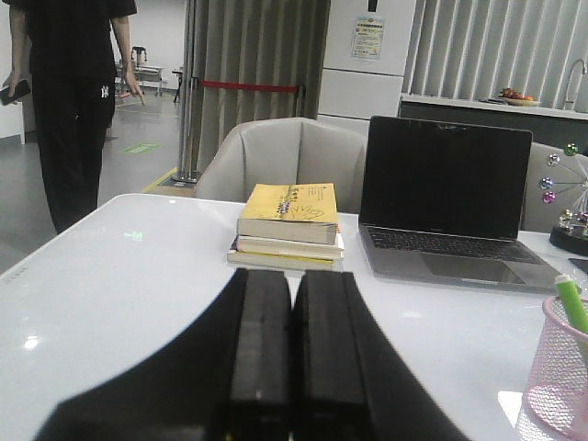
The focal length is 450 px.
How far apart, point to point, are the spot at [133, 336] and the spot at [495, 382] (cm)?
36.0 cm
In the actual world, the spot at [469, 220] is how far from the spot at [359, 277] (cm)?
32.1 cm
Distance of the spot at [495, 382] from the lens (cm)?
44.3 cm
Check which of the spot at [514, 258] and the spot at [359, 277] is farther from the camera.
the spot at [514, 258]
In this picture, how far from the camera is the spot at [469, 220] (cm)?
85.0 cm
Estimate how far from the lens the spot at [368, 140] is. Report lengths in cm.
83.0 cm
